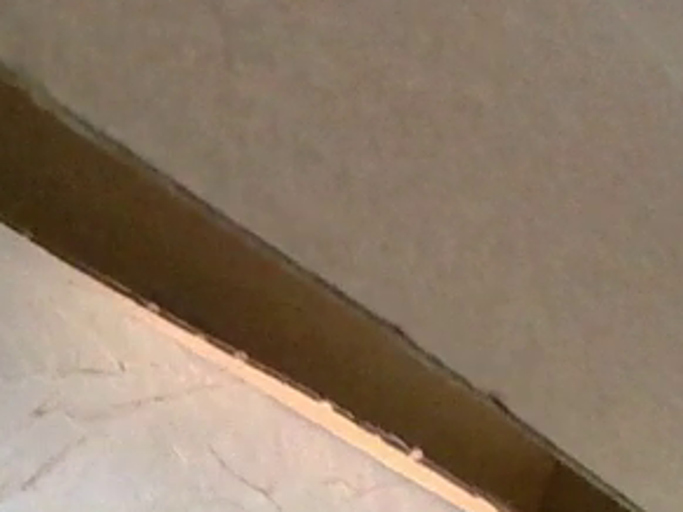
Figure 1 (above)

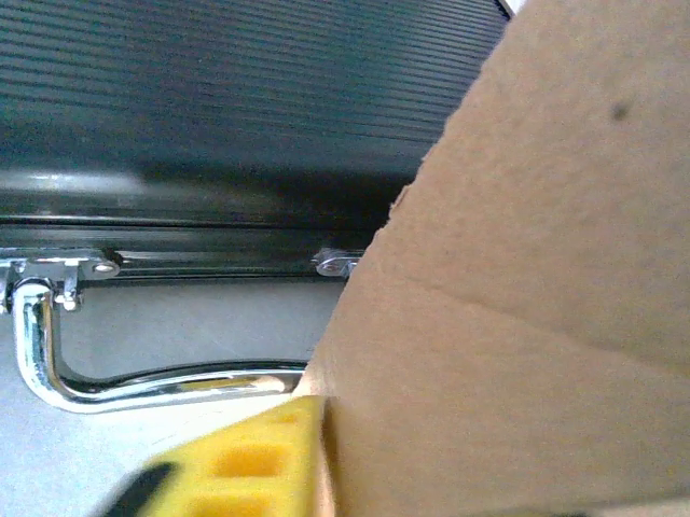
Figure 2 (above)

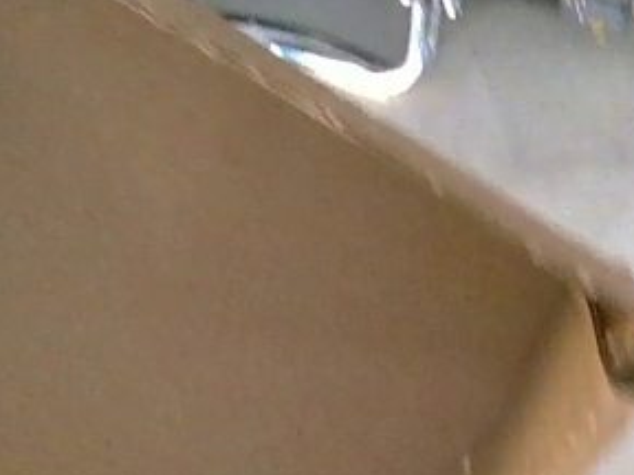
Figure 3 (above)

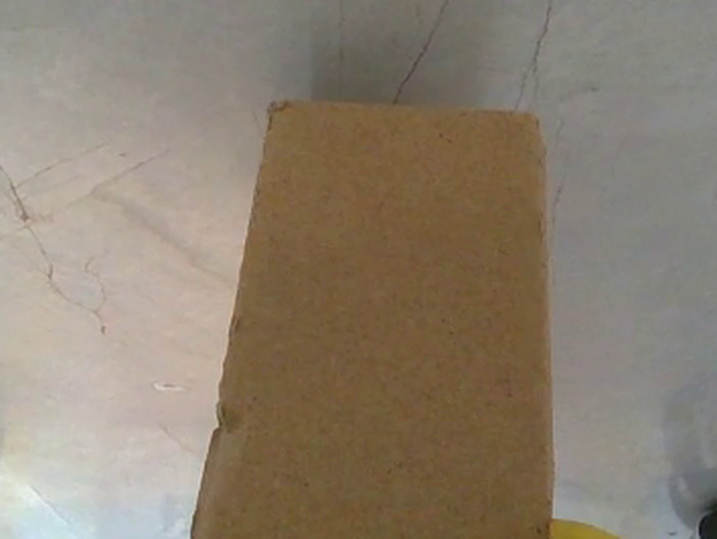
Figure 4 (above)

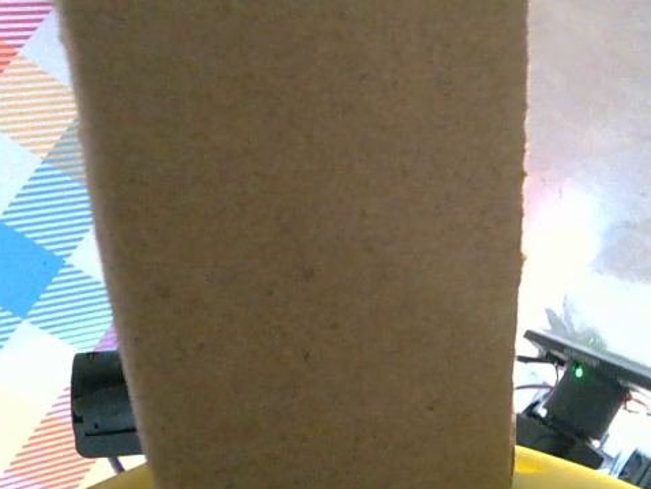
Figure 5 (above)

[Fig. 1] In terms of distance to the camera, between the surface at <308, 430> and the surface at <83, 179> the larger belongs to the surface at <308, 430>.
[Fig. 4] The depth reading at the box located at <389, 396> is 9.1 centimeters.
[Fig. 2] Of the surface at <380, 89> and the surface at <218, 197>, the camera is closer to the surface at <218, 197>.
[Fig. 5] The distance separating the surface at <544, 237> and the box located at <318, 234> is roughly 27.9 centimeters.
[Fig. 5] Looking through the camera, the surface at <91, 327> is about 68.7 centimeters away.
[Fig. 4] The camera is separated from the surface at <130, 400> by 24.3 centimeters.
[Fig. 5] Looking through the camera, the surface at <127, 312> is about 5.2 centimeters away.
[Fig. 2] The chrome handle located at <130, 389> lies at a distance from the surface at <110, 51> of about 9.2 centimeters.
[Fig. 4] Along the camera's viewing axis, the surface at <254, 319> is 9.5 centimeters out.
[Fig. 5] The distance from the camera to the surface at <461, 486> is 6.3 centimeters.
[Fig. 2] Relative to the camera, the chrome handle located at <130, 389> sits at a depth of 11.9 centimeters.
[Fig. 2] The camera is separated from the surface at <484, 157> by 6.4 centimeters.
